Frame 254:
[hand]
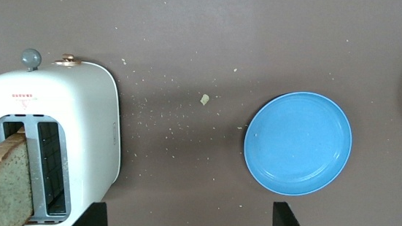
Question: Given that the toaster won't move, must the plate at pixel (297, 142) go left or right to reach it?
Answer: left

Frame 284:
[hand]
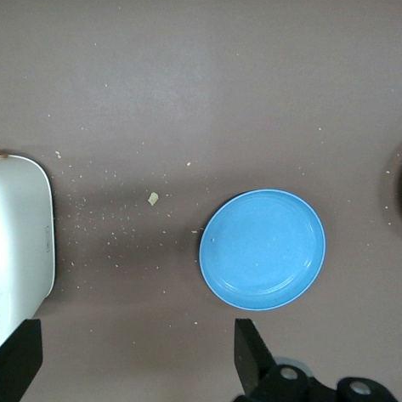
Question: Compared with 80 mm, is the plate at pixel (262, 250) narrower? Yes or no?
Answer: no

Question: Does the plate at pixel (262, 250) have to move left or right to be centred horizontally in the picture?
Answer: left

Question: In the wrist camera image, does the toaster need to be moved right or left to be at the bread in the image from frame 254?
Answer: left

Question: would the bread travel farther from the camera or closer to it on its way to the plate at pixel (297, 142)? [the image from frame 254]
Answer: farther

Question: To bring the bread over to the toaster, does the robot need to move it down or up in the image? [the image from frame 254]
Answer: up

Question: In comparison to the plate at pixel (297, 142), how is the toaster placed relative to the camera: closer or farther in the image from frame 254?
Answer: closer

